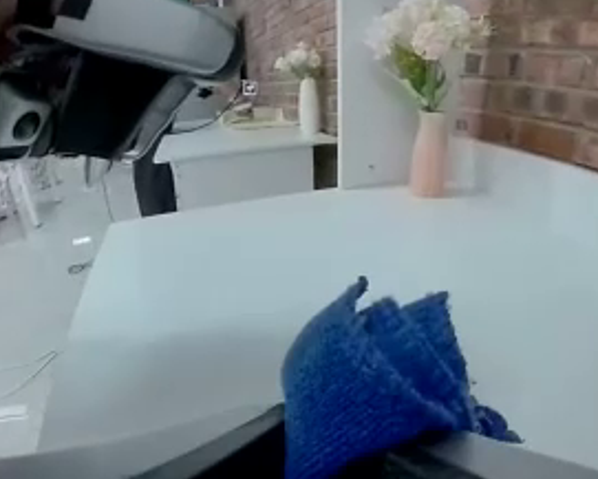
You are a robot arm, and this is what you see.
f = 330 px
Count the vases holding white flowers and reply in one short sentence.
There are two vases holding white flowers.
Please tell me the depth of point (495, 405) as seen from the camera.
Estimated at 0.172m.
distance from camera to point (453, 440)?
I'd say 0.073m.
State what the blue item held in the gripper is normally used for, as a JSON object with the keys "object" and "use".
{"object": "blue cloth", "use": "wiping and cleaning surfaces"}
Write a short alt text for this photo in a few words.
Gripper holding a blue cloth over a white table
